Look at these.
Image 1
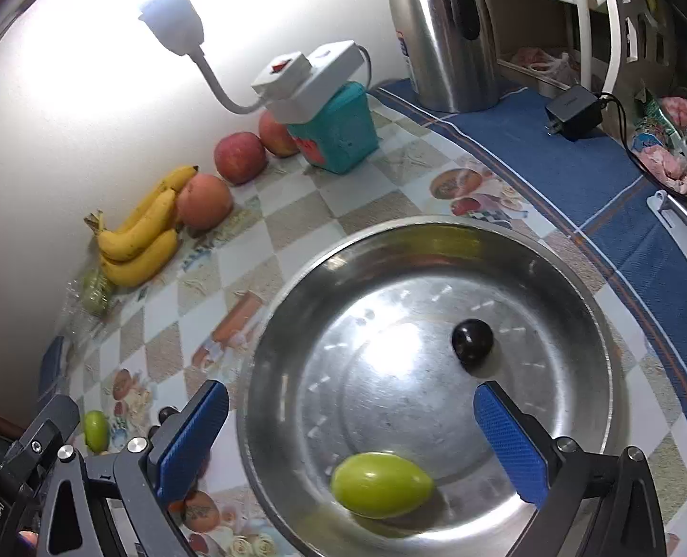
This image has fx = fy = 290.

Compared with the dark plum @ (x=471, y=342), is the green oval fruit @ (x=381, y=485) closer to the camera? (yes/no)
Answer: yes
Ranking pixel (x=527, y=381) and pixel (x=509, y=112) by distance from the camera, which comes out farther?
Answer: pixel (x=509, y=112)
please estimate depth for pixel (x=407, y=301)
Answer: about 20.1cm
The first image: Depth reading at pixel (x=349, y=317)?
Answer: about 21.0cm
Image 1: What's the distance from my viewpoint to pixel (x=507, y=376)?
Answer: about 15.1cm
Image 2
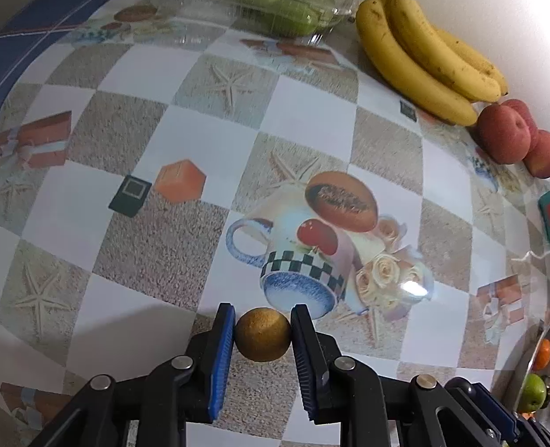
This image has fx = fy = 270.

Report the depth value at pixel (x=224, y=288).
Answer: about 14.2cm
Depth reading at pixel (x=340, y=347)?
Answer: about 14.5cm
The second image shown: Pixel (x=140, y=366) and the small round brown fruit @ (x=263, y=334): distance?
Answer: about 7.4cm
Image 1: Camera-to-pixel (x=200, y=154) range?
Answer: about 39.5cm
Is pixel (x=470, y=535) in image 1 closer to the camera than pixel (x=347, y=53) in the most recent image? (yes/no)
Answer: yes
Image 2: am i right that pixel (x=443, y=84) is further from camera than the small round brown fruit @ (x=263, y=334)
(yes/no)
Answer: yes
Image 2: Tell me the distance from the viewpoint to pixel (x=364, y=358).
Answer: about 14.5cm
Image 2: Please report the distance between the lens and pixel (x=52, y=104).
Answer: about 14.7cm
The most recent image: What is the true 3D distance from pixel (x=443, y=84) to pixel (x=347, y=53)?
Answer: about 10.4cm
